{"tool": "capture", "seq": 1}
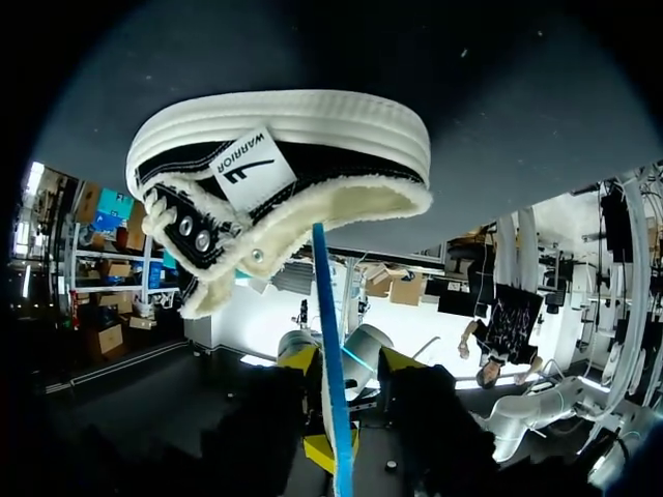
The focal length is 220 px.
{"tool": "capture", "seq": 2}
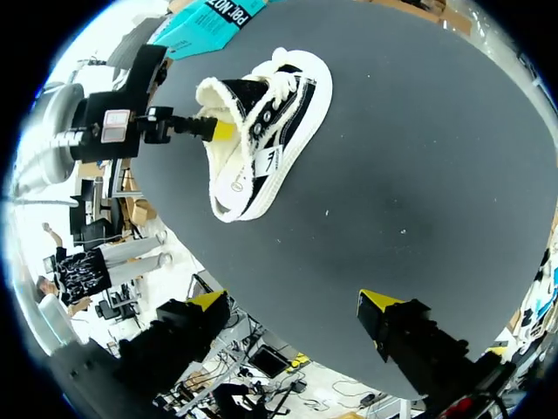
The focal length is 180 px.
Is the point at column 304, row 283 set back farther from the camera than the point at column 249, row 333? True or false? False.
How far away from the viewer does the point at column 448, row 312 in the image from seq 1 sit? 280 cm.
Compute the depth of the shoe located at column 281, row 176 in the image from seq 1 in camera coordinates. 9 cm.
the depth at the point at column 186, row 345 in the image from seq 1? 324 cm.
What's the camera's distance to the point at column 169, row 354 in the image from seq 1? 275 cm.
